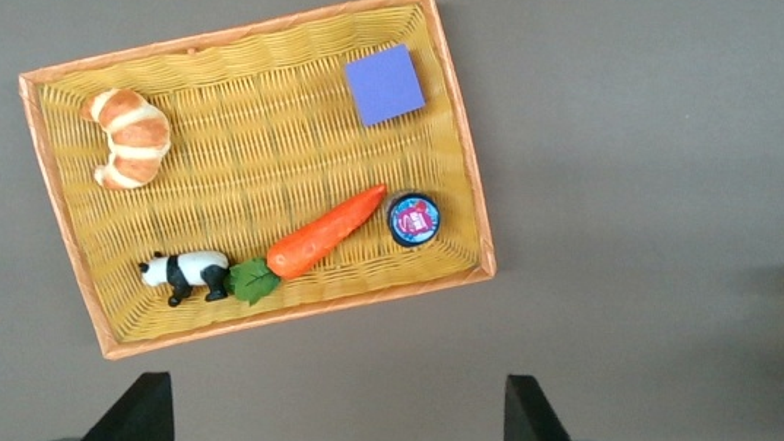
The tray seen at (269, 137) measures 28.3 cm across.
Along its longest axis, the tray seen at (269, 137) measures 40.2 cm.
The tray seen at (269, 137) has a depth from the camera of 59.3 cm.
